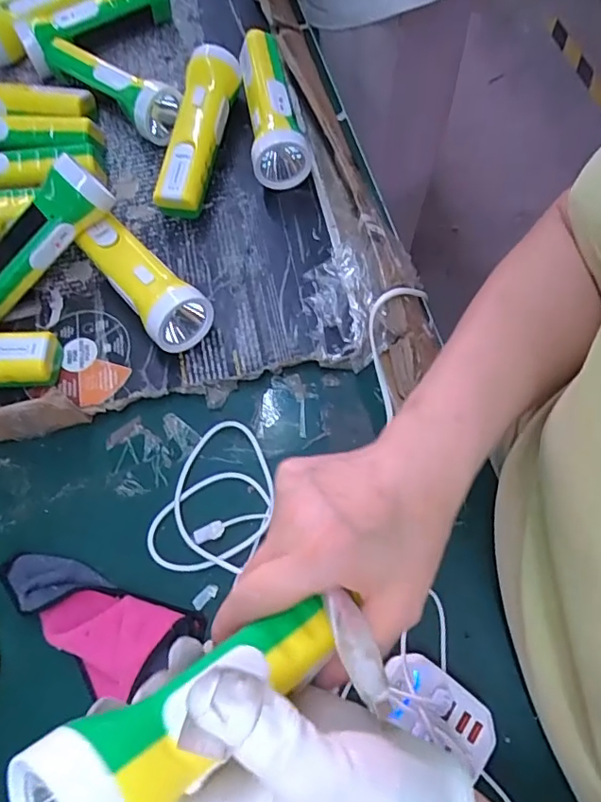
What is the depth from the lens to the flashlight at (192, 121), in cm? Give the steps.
Edges: (223, 47), (178, 216)
Physical span across the line of sight ≈ 16.6 cm
Apparent span = √((223 - 178)² + (216 - 47)²) = 175 px
Focal length ≈ 530 px
Depth = focal length × physical span / apparent span = 530 × 16.6 / 175 = 50.3 cm
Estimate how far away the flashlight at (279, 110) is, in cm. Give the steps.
Edges: (264, 31), (285, 190)
Physical span across the line of sight ≈ 15.3 cm
Apparent span = √((285 - 264)² + (190 - 31)²) = 160 px
Depth = focal length × physical span / apparent span = 530 × 15.3 / 160 = 50.7 cm
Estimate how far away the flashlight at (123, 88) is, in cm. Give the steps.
Edges: (47, 54), (178, 111)
Physical span across the line of sight ≈ 14.4 cm
Apparent span = √((178 - 47)² + (111 - 54)²) = 143 px
Depth = focal length × physical span / apparent span = 530 × 14.4 / 143 = 53.4 cm
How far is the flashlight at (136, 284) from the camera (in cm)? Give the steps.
Edges: (89, 228), (201, 341)
Physical span across the line of sight ≈ 13.4 cm
Apparent span = √((201 - 89)² + (341 - 228)²) = 159 px
Depth = focal length × physical span / apparent span = 530 × 13.4 / 159 = 44.7 cm
